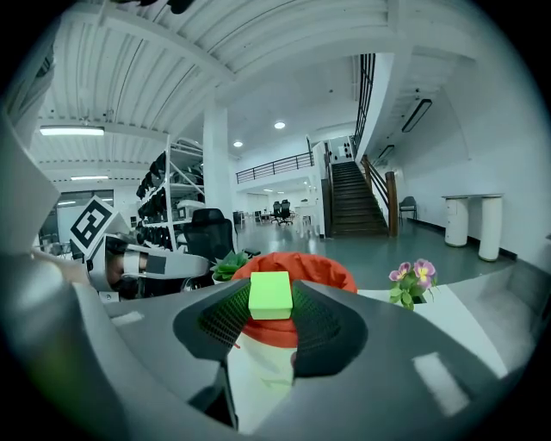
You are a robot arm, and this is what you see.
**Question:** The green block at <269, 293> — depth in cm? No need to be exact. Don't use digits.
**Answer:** Ten centimetres

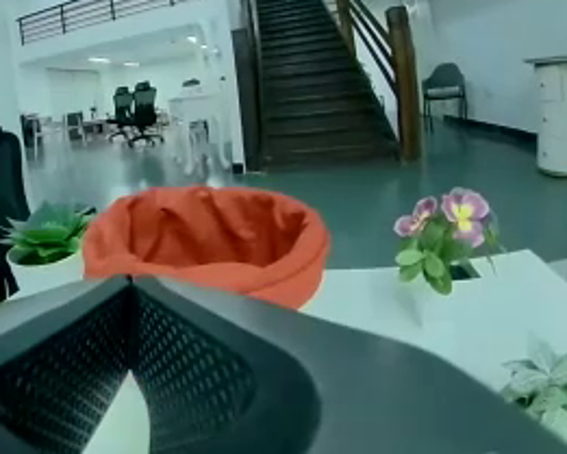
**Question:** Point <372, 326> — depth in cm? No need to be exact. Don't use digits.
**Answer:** Forty-three centimetres

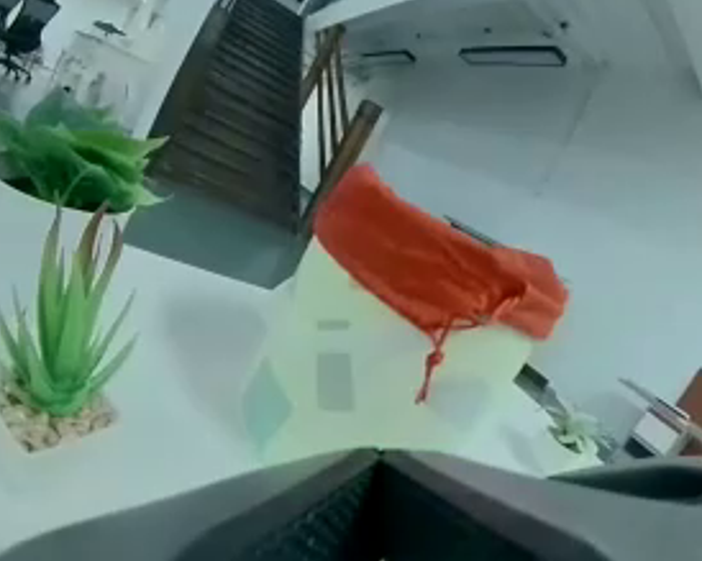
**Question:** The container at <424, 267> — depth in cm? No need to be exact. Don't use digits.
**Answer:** Nineteen centimetres

